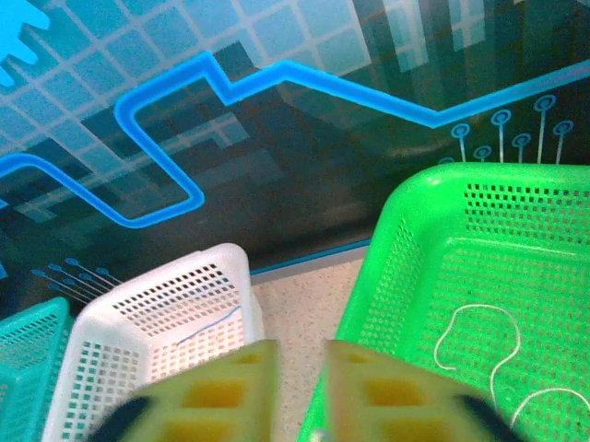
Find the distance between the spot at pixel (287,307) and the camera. Roughly 473 mm
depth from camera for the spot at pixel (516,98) Roughly 321 mm
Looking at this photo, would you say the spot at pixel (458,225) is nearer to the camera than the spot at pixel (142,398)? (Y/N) N
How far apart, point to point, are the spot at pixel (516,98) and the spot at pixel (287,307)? Roughly 341 mm
